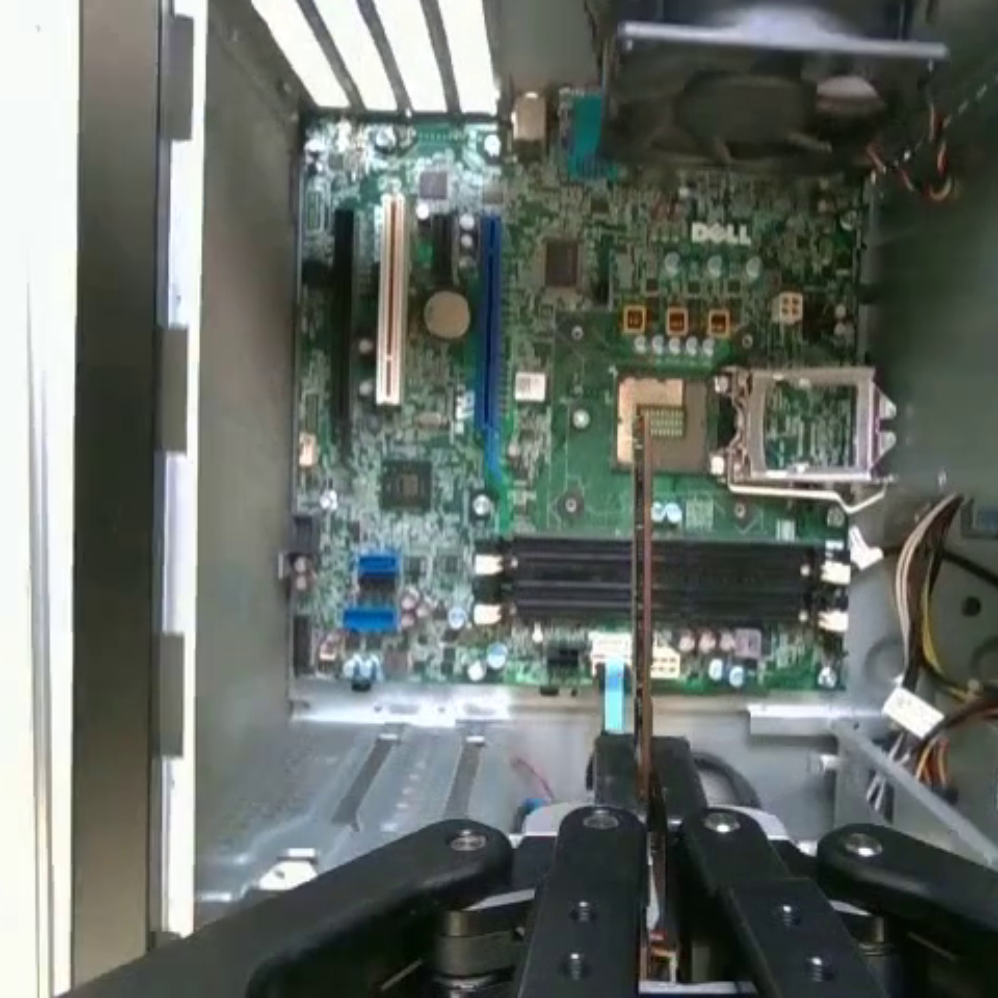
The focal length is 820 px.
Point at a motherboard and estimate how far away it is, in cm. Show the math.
Location: (516, 300)
Endpoints: (573, 692), (587, 95)
Size in the image = √((587 - 573)² + (692 - 95)²) = 597 px
Actual size ≈ 25.0 cm
Depth = focal length · actual size / size in the image = 820 · 25.0 / 597 = 34.3 cm
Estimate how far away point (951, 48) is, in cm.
26.0
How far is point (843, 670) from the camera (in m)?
0.379
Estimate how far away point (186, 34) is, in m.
0.200
